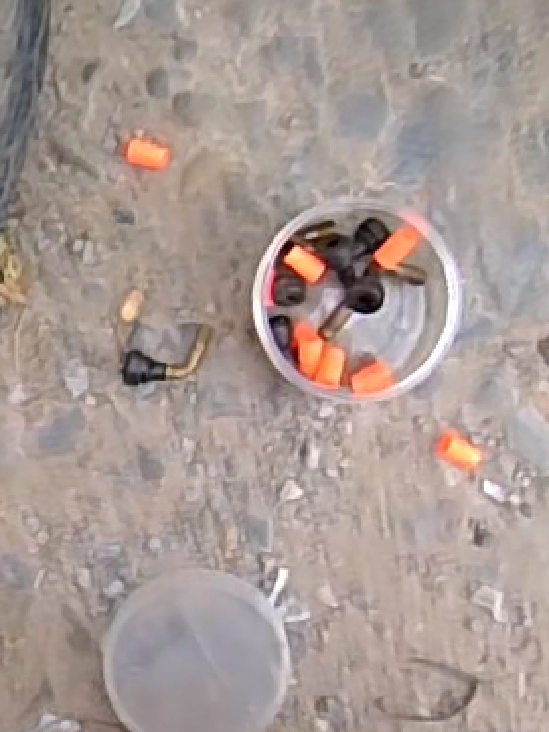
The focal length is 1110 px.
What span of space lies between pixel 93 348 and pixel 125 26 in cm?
14.7

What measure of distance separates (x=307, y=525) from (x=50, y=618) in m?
0.124

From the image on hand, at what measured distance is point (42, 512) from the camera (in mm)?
494

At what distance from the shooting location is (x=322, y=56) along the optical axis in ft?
1.637

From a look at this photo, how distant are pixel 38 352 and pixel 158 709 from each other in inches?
6.89

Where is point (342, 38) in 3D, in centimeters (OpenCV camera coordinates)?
(3.0, -14.6, 49.9)

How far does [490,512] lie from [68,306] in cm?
21.2

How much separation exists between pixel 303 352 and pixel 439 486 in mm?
87

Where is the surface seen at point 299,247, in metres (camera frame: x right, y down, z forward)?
(0.010, -0.051, 0.481)

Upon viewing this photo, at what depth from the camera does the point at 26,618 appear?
49.6cm

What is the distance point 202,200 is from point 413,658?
0.228m

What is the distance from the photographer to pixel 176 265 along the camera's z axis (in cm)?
49.8

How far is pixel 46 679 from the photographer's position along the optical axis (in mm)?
498

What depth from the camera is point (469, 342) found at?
505 mm

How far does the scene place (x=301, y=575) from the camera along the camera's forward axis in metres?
0.507

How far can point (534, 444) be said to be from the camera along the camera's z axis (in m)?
0.509

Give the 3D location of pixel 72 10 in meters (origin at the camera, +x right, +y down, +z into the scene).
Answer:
(-0.093, -0.162, 0.499)

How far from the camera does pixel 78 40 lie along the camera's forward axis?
499 mm
